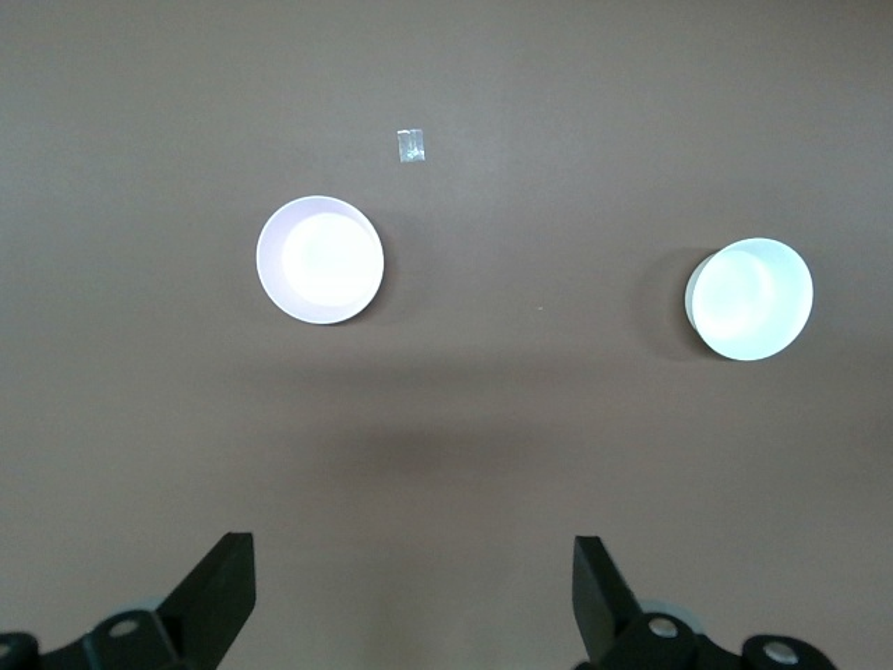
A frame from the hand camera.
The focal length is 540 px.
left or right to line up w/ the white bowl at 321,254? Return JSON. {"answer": "left"}
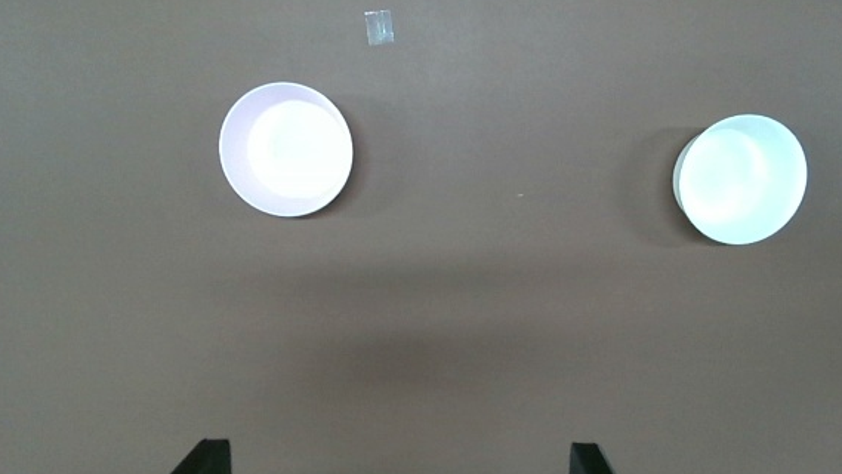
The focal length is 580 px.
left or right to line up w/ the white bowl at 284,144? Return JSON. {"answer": "left"}
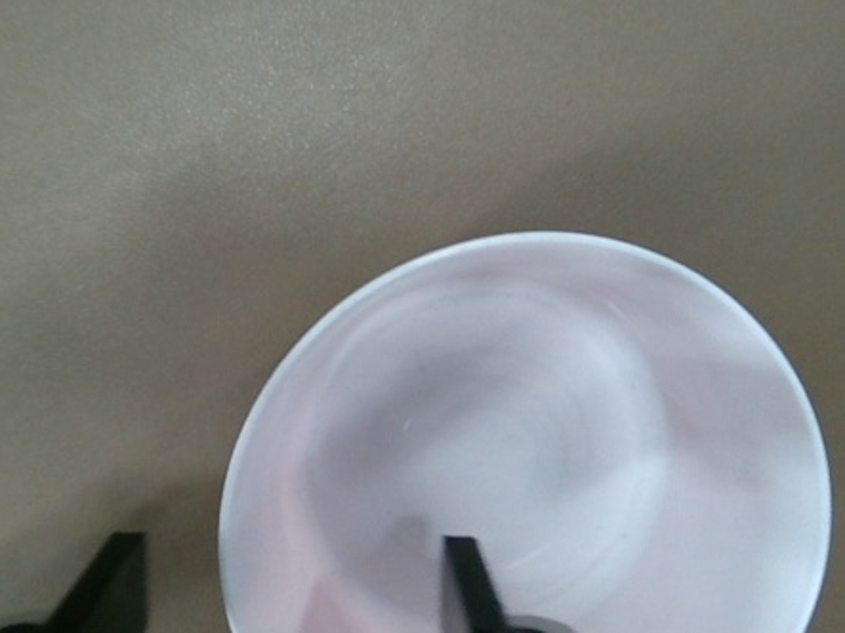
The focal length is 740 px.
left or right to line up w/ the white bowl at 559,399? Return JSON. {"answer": "right"}
